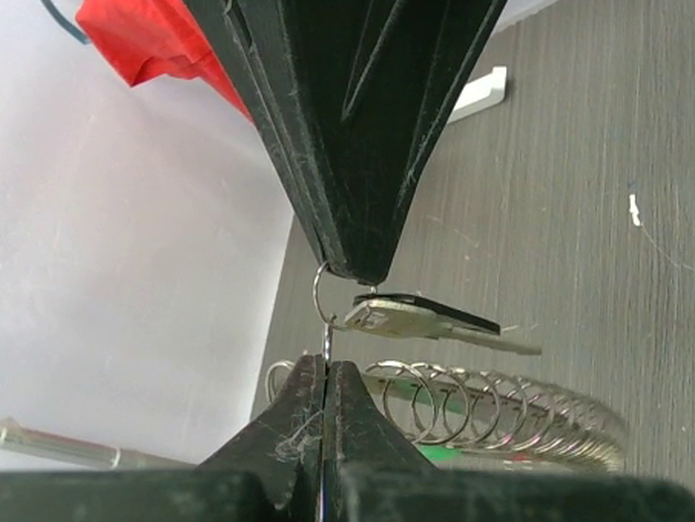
Question: What's nearer the camera in this picture, the spot at pixel (x=327, y=406) or the spot at pixel (x=209, y=52)?
Answer: the spot at pixel (x=327, y=406)

Question: Distance of the spot at pixel (x=209, y=52) relative to the spot at pixel (x=275, y=406)? A rough figure will do.
Answer: 56 cm

Question: Which is at less depth: the spot at pixel (x=396, y=111) or the spot at pixel (x=275, y=406)?
Answer: the spot at pixel (x=275, y=406)

Question: I need the actual distance from the spot at pixel (x=352, y=220) to the spot at pixel (x=315, y=23), not the on-screen one. A rough figure will do.
Answer: 4 cm

Question: Quick sanity check: the spot at pixel (x=315, y=23) more than 7 cm out from the camera? Return a boolean.
Answer: true

Question: The spot at pixel (x=292, y=232) is how far from the camera? A rough figure will do.
Answer: 96 cm

